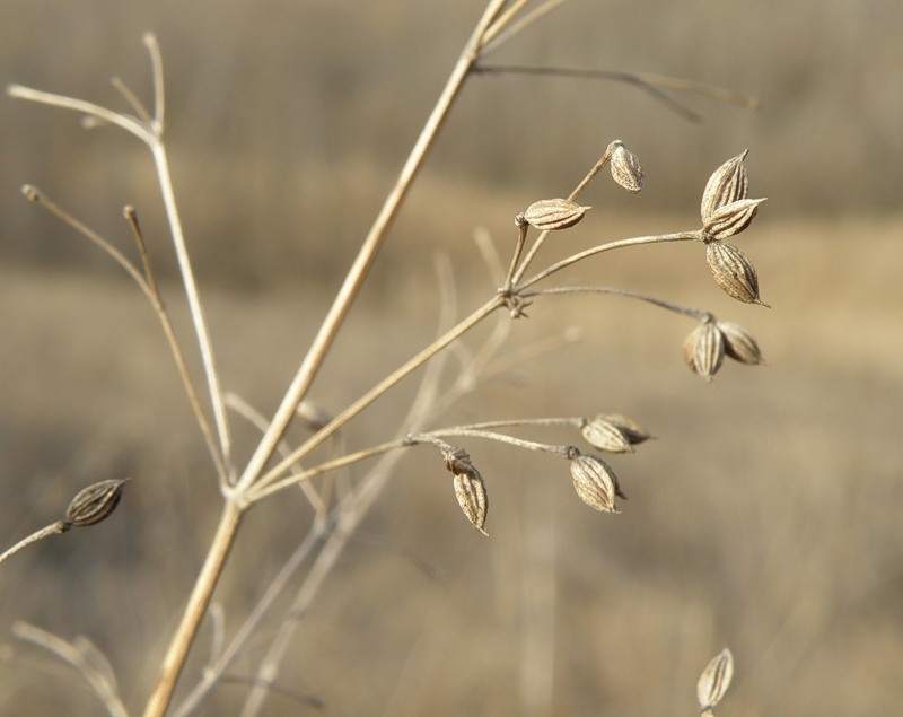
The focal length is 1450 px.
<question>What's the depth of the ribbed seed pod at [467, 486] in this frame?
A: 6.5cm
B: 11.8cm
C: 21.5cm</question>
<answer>B</answer>
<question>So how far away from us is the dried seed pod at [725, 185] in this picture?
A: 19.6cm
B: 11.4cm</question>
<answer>B</answer>
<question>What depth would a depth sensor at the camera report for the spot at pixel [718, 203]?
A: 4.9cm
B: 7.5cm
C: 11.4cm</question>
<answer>C</answer>
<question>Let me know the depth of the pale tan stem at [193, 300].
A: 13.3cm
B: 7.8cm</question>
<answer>A</answer>
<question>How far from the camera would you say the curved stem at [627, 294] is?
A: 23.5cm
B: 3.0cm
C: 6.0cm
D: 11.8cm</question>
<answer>D</answer>
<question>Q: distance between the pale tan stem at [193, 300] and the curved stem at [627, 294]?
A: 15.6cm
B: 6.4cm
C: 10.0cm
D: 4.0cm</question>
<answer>D</answer>
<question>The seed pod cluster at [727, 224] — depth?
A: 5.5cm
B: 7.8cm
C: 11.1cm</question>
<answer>C</answer>
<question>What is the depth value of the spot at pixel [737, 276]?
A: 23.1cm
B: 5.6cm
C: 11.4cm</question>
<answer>C</answer>
